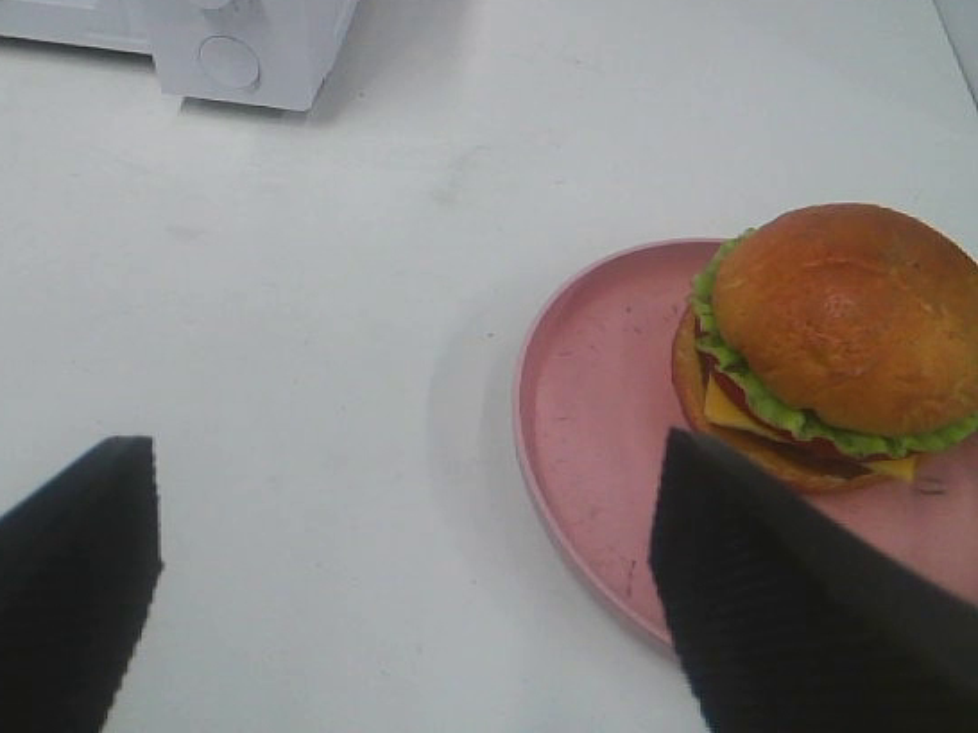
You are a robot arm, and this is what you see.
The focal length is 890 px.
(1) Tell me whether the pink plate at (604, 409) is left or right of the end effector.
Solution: right
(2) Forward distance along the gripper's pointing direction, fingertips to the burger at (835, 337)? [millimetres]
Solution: ~191mm
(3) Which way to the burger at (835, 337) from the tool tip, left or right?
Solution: right
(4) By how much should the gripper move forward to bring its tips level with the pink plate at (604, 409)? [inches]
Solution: ~10.1in
